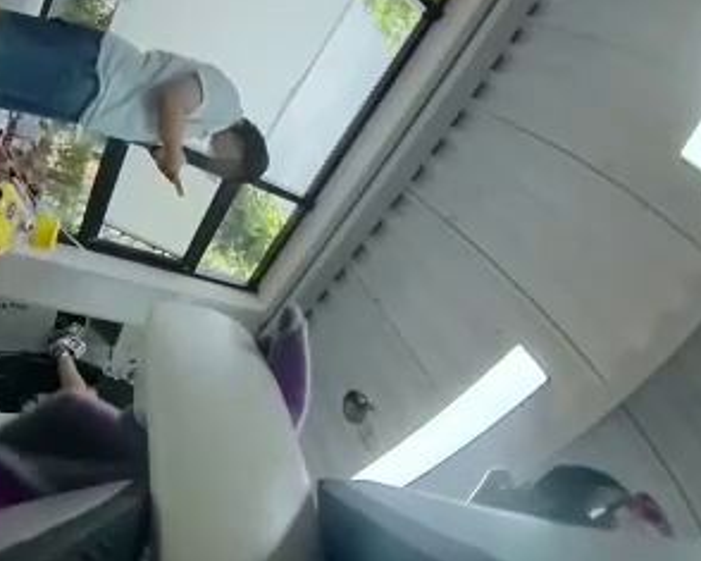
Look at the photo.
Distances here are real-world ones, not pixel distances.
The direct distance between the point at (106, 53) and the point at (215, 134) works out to 0.53m.
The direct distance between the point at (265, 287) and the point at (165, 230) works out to 1.01m.
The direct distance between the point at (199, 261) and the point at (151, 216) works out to 0.55m.
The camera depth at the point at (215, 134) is 1.31m.
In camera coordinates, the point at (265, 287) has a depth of 3.07m.
